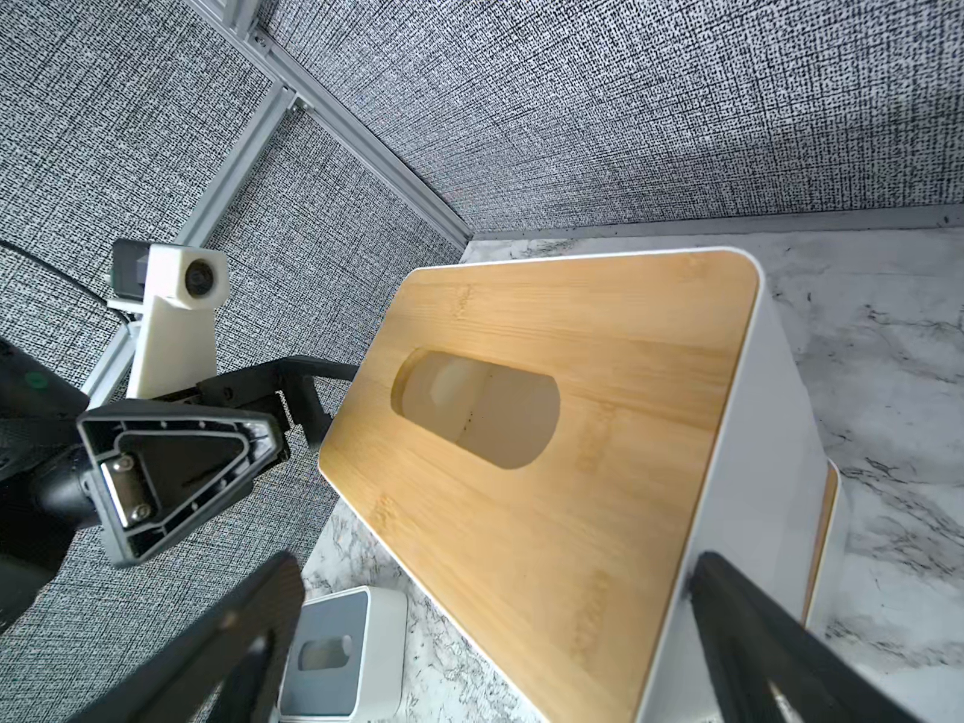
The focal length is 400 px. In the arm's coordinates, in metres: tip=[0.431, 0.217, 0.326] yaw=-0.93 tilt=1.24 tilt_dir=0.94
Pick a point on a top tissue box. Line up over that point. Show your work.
Top tissue box: pixel (558, 501)
Spot straight below the gripper: (555, 596)
Offset right in the picture ~ 0.004 m
Offset up in the picture ~ 0.022 m
Picture right, in the arm's axes = (cos(yaw), sin(yaw)) = (cos(-0.93), sin(-0.93)) = (0.598, -0.802)
Picture up, in the arm's axes = (-sin(yaw), cos(yaw)) = (0.802, 0.598)
Move = offset right * picture right + offset up * picture up = 0.004 * (0.598, -0.802) + 0.022 * (0.802, 0.598) = (0.020, 0.010) m
Goal = tip + move = (0.431, 0.217) + (0.020, 0.010) = (0.451, 0.227) m
Distance to move = sqrt(0.020**2 + 0.010**2) = 0.022 m
Already lined up (within 0.02 m)? 0.022 >= 0.02, so no
